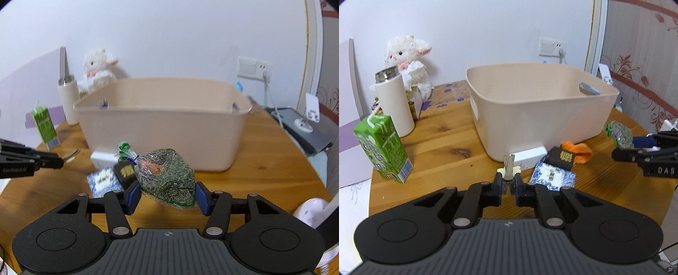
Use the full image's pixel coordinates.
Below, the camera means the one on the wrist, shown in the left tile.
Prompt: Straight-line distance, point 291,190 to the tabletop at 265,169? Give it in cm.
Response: 7.1 cm

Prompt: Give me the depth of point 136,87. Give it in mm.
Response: 384 mm

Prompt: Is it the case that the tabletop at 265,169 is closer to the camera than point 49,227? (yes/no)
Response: no

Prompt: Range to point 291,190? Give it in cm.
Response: 22.1 cm

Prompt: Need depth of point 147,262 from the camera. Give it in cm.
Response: 4.1 cm

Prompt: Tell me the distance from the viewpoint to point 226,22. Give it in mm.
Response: 458 mm

